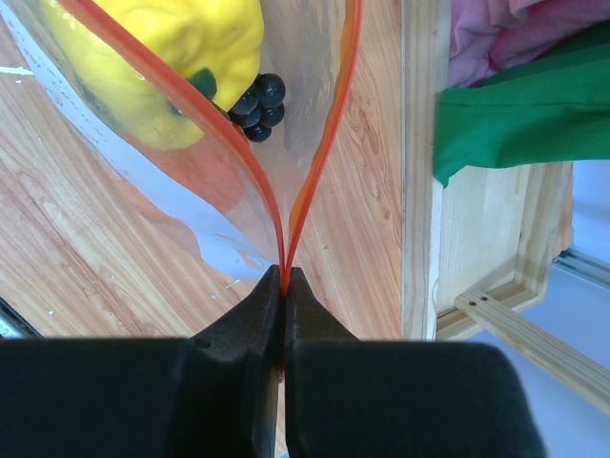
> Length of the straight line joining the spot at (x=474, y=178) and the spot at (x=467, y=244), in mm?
98 mm
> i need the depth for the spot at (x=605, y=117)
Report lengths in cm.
19.9 cm
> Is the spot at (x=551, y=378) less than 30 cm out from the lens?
no
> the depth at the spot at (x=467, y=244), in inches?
20.7 in
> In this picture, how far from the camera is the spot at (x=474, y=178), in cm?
48.6 cm
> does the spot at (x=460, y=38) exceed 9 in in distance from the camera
yes
